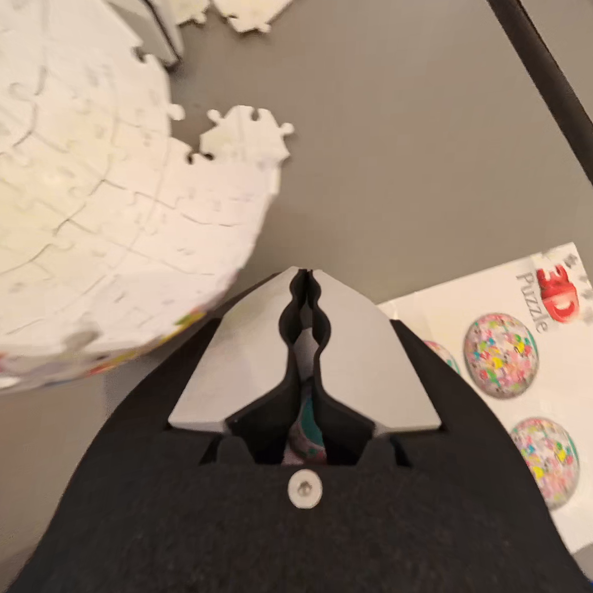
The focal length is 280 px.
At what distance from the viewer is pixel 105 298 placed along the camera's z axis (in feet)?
0.341

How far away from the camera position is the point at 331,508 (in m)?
0.047

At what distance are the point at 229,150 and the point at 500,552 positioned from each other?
173mm

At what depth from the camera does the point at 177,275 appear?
0.343ft

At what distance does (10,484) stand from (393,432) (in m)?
0.169

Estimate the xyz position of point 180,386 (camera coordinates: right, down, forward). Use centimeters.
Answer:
(-2.9, 2.3, 7.3)

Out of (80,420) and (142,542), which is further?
(80,420)

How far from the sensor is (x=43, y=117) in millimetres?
110

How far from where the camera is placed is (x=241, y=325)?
9.2 centimetres

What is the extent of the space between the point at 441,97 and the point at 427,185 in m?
0.058

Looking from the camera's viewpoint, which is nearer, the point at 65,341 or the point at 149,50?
the point at 65,341

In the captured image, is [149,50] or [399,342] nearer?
[399,342]

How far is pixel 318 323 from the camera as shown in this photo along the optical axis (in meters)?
0.103

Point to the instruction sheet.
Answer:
[538, 395]

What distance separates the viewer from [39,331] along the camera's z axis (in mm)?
90

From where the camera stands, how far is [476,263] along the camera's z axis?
154mm

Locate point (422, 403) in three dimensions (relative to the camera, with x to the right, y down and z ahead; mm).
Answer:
(31, 26, 67)
